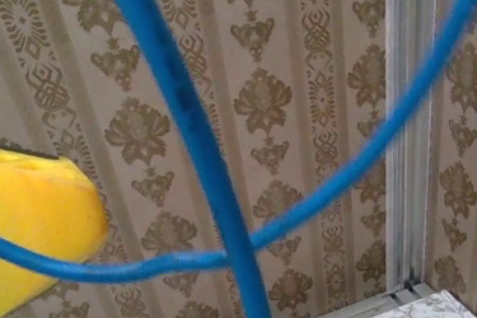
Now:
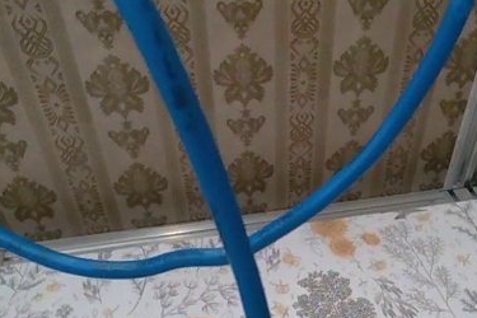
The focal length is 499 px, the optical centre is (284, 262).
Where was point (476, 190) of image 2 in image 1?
[416, 288]
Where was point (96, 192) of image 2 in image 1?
out of view
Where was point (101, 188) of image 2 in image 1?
out of view
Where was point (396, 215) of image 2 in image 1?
out of view
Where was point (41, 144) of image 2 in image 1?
out of view
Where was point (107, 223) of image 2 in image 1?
out of view
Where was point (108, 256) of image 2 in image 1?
out of view
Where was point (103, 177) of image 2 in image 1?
out of view
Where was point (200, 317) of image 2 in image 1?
out of view
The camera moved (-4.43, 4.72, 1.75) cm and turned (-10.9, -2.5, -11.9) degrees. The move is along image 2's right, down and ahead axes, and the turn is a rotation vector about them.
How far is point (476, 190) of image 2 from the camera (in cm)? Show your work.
Same point in image 1: (416, 288)
Lens distortion: small
Corrected for the turn = (416, 288) rotated by (10.9, 2.5, 11.9) degrees = (441, 223)
Shift in x = 441 − 476 = -35 px
Pixels from centre = 441 − 284 = 157 px
Depth = (focal length × move right − pixels from centre × move ahead) ÷ shift = (499 × (-4.43) − 157 × 1.75) ÷ (-35) = (-2210.57 − 274.75) ÷ (-35) = -2485.32 ÷ (-35) = 71.0 cm
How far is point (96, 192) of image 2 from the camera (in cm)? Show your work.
Same point in image 1: out of view, so can't triangulate
Depth by eye ≈ 64.1 cm
